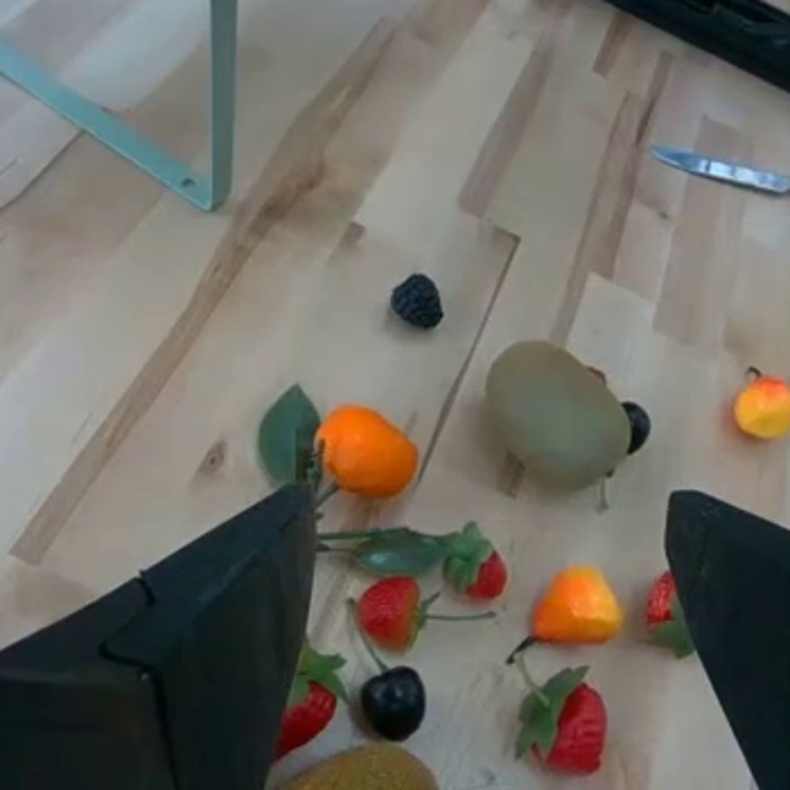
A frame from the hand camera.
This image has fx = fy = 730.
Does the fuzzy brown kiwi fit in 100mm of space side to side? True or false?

True.

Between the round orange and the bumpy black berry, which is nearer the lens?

round orange

